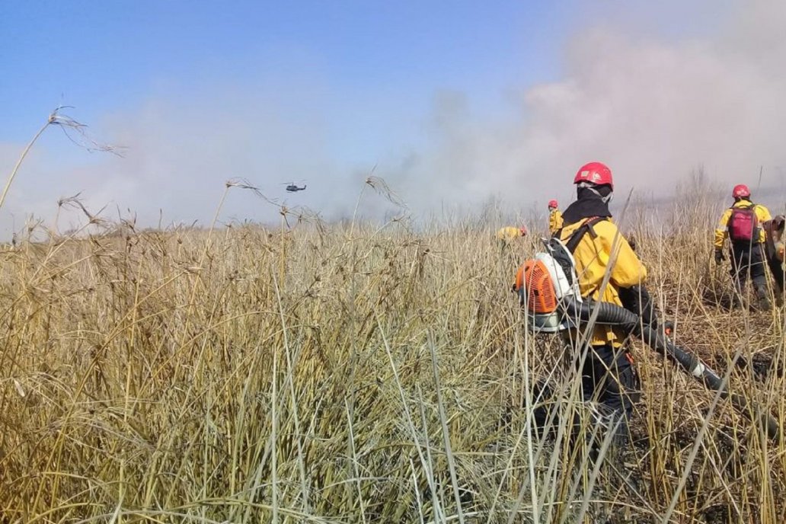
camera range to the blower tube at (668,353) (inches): 131
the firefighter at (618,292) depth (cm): 393
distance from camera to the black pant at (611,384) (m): 3.79
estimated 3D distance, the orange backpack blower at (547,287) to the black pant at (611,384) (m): 0.69
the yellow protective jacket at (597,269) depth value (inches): 145
